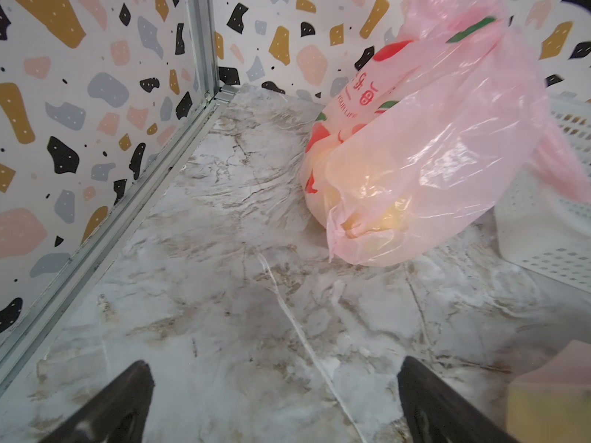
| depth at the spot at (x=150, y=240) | 10.9 in |
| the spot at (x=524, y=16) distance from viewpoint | 14.6 in |
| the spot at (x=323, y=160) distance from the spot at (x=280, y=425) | 8.9 in |
